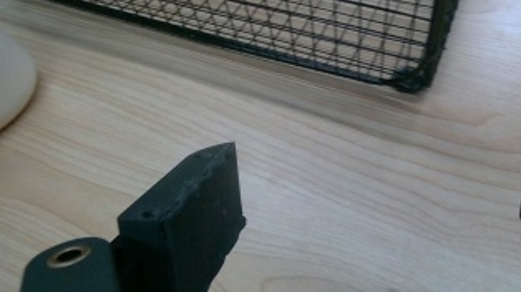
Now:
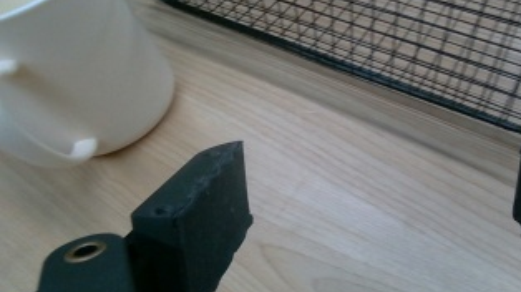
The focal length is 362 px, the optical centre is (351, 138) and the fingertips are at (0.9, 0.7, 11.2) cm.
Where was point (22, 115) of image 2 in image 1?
out of view
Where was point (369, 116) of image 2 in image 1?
[240, 86]
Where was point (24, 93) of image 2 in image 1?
out of view
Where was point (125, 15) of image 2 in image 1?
out of view
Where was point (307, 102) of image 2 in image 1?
[179, 78]
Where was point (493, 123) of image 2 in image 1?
[361, 80]
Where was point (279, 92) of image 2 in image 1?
[151, 71]
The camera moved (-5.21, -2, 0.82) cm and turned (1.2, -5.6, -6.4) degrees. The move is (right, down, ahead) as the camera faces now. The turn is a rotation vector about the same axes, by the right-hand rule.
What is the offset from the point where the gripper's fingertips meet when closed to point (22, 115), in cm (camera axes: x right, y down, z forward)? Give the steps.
Match in image 1: out of view, so can't triangulate
Depth by eye: about 15.7 cm
Right of the camera = (x - centre x) * depth / focal length = (22 - 351) * 15.7 / 362 = -14.3 cm
Down from the camera = (y - centre y) * depth / focal length = (115 - 138) * 15.7 / 362 = -1.0 cm
From the fingertips = (right, down, depth) - fingertips = (-14.3, -1.0, 15.7) - (0.9, 0.7, 11.2) = (-15.2, -1.7, 4.5) cm
Between the fingers? no
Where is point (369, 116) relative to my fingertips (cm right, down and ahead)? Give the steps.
Match in image 1: (240, 86)
Lens distortion: small
Corrected for the turn = (240, 86) rotated by (-1.2, 5.6, 6.4) degrees = (284, 85)
Disparity in x = 284 - 369 = -85 px
Pixels from centre = 284 - 351 = -67 px
Depth = (focal length * move right - pixels from centre * move ahead) / disparity = (362 * (-5.21) - (-67) * 0.82) / (-85) = (-1886.02 - (-54.94)) / (-85) = -1831.08 / (-85) = 21.5 cm
Right of the camera = (x - centre x) * depth / focal length = (369 - 351) * 21.5 / 362 = 1.1 cm
Down from the camera = (y - centre y) * depth / focal length = (116 - 138) * 21.5 / 362 = -1.3 cm
From the fingertips = (right, down, depth) - fingertips = (1.1, -1.3, 21.5) - (0.9, 0.7, 11.2) = (0.2, -2.0, 10.3) cm
Between the fingers? no
